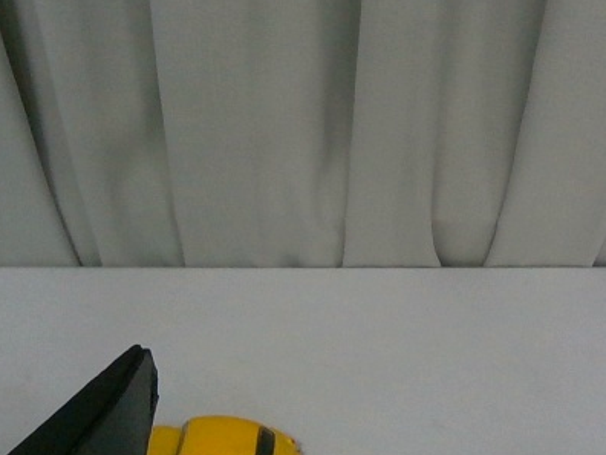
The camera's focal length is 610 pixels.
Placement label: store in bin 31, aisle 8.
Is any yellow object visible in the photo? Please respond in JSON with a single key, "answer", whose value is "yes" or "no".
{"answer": "yes"}
Distance of point column 345, row 26 from the lens? No need to be exact.
18 in or so.
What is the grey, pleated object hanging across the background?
A curtain
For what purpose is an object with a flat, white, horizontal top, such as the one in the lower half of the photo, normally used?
It is normally used to support items placed upon it.
Say the depth of the white desk at column 524, row 345. No need to be exact.
Somewhere near 19 in.
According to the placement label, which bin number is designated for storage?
Bin 31
